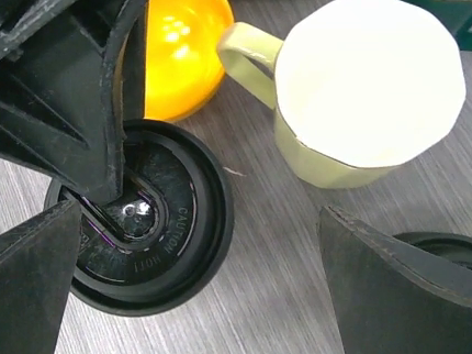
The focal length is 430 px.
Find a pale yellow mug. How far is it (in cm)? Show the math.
Pixel: (364, 92)
Opposite edges: (312, 14), (409, 159)
Size in the image = sqrt((409 - 312)**2 + (159 - 14)**2) = 174 px
Real size ~ 8.0 cm
Depth = focal length * real size / size in the image = 430 * 8.0 / 174 = 19.8 cm
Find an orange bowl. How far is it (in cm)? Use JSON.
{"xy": [189, 15], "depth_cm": 29.7}
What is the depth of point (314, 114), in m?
0.191
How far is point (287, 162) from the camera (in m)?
0.276
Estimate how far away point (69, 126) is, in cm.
15.2
